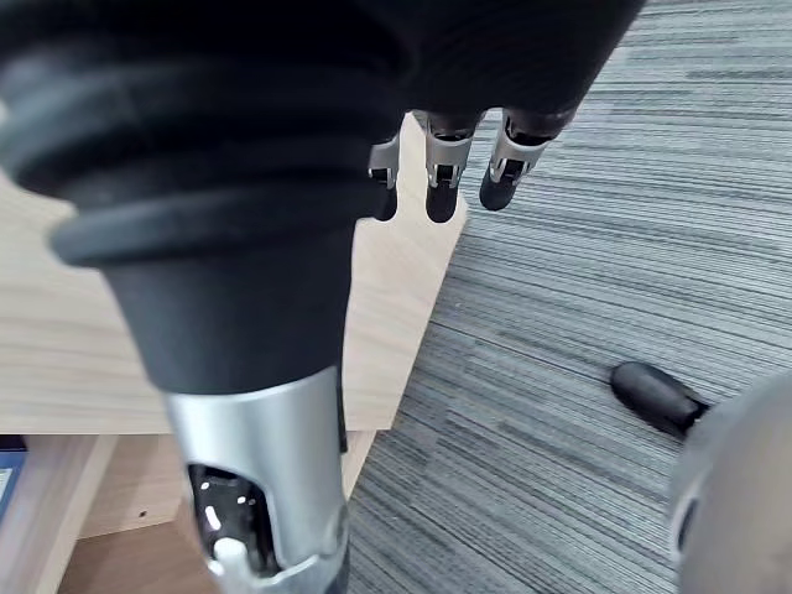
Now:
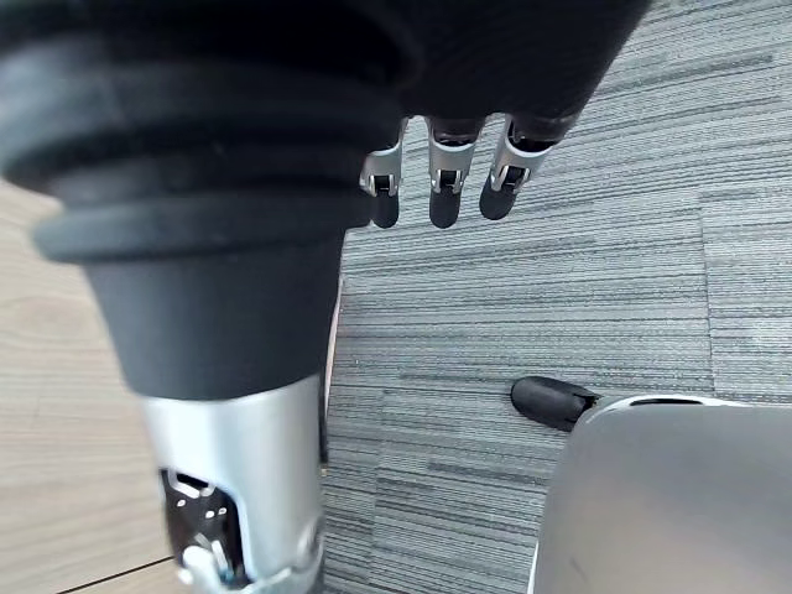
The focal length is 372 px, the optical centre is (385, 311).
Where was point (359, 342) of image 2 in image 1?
[465, 286]
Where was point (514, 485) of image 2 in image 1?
[585, 473]
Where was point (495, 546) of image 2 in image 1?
[545, 519]
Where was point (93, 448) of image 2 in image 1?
hidden
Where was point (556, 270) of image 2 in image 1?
[720, 271]
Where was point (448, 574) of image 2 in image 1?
[489, 527]
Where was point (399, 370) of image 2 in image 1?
[498, 326]
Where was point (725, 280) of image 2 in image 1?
out of view
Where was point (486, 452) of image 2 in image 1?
[567, 432]
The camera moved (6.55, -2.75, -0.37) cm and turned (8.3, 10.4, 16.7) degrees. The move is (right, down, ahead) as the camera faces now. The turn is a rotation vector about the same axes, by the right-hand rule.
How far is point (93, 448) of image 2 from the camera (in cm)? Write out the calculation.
Match in image 1: hidden, so can't triangulate
Depth by eye ≈ 33.2 cm
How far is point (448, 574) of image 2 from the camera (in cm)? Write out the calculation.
Match in image 1: (489, 527)
Lens distortion: small
Without the rotation = (489, 527) rotated by (-8.3, -10.4, -16.7) degrees = (493, 559)
Disparity in x = 493 - 448 = 45 px
Pixels from centre = 493 - 385 = 108 px
Depth = (focal length × move right - pixels from centre × move ahead) / disparity = (372 × 6.55 - 108 × (-0.37)) / 45 = (2436.6 - (-39.96)) / 45 = 2476.56 / 45 = 55.0 cm
